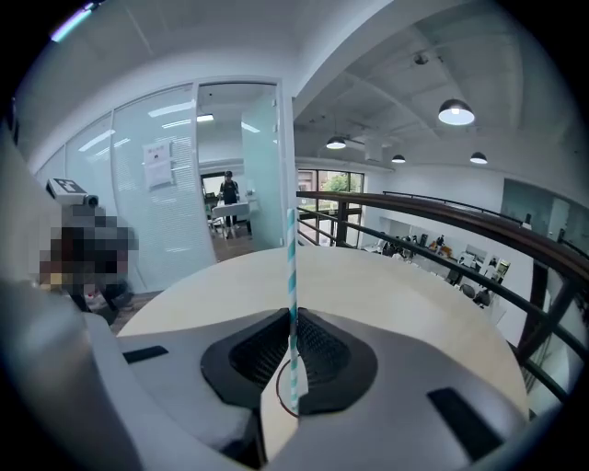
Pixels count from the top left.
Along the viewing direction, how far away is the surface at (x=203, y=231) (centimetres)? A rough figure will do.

I'd say 139 cm.

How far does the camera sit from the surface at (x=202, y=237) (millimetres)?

It's roughly 1401 mm from the lens.

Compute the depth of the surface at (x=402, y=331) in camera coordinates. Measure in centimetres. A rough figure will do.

Estimated at 22 cm.

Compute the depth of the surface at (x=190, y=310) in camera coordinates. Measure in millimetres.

Maybe 299 mm.

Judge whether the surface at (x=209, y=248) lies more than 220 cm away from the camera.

no

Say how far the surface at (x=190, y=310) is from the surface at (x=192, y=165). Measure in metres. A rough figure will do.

I'd say 1.47 m.

